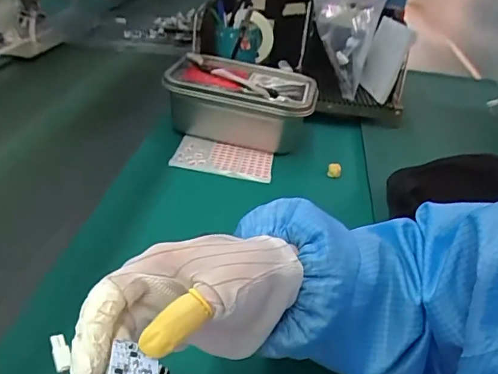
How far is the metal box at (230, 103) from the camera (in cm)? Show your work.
Edges: (162, 80), (314, 111)
True size ≈ 25.8 cm
Apparent size = sqrt((314 - 162)^2 + (111 - 80)^2) = 155 px
Focal length ≈ 460 px
Distance from the camera = focal length * true size / apparent size = 460 * 25.8 / 155 = 76.6 cm
